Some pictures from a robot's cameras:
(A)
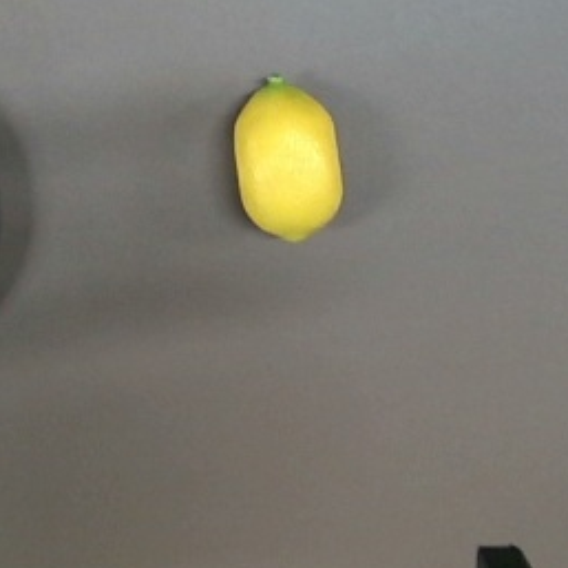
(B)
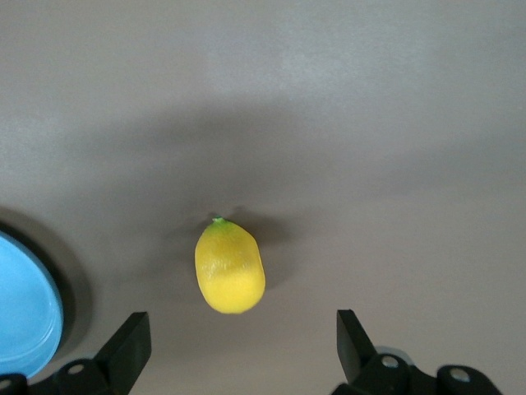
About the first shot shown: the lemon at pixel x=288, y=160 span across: 5.8 cm
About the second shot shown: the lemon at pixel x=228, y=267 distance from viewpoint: 26.6 cm
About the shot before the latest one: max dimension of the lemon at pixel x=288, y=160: 9.5 cm
